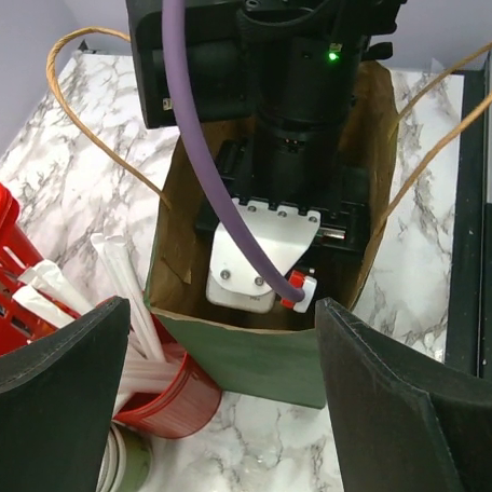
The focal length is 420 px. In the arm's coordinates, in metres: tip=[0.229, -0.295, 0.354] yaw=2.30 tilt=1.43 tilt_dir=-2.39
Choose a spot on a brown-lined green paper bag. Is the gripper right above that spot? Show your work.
Brown-lined green paper bag: at (259, 355)
Where the gripper would land: (288, 444)
Gap right in the image ≈ -0.004 m
Gap up in the image ≈ 0.029 m
Image right, in the arm's axes = (cos(yaw), sin(yaw)) = (cos(2.30), sin(2.30)) = (-0.666, 0.746)
Image up, in the arm's axes = (-sin(yaw), cos(yaw)) = (-0.746, -0.666)
Move = gap right × image right + gap up × image up = -0.004 × (-0.666, 0.746) + 0.029 × (-0.746, -0.666) = (-0.019, -0.022) m
New position = tip + move = (0.229, -0.295) + (-0.019, -0.022) = (0.210, -0.317) m
Distance to move = √((-0.019)² + (-0.022)²) = 0.029 m
Lined up (within 0.02 m)? 0.029 ≥ 0.02, so no
